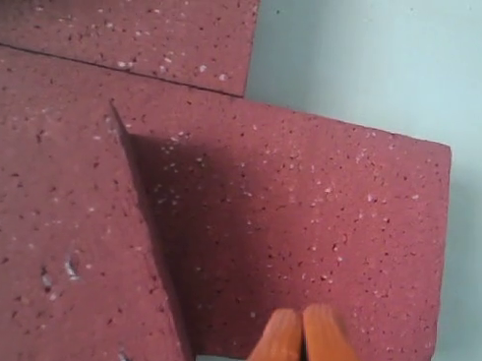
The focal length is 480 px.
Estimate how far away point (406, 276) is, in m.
0.237
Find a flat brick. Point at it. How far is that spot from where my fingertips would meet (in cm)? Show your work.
Where the fingertips would meet: pixel (305, 344), depth ≈ 12.0 cm
Flat brick: pixel (319, 226), depth ≈ 23.0 cm
Forward = object depth − fingertip depth = 23.0 − 12.0 = 11.0 cm
Right of the fingertips ≈ 0.6 cm
Down from the fingertips ≈ -2.7 cm
Straight-line distance = √(forward² + right² + down²) = √(11.0² + 0.6² + (-2.7)²) = 11.3 cm
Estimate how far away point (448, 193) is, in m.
0.247
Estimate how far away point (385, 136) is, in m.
0.243
